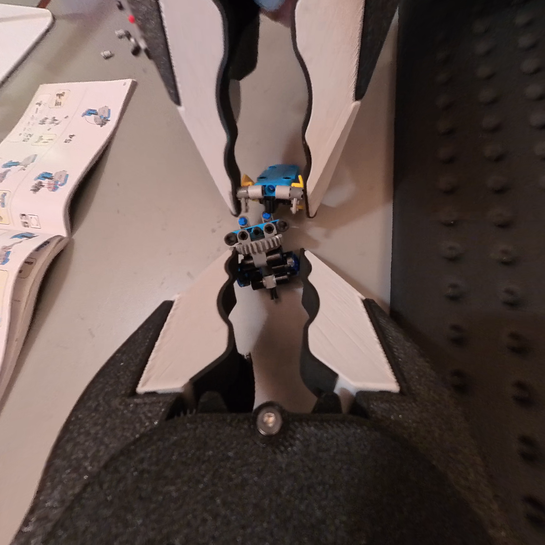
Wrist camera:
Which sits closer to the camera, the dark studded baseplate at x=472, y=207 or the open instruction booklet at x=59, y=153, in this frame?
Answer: the dark studded baseplate
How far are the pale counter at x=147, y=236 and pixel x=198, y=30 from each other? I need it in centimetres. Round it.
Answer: 14 centimetres
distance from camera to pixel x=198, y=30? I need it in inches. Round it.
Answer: 4 inches
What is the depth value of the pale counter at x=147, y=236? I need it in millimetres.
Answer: 188 millimetres
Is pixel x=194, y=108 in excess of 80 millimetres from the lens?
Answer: yes
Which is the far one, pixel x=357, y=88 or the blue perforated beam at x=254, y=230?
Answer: the blue perforated beam at x=254, y=230
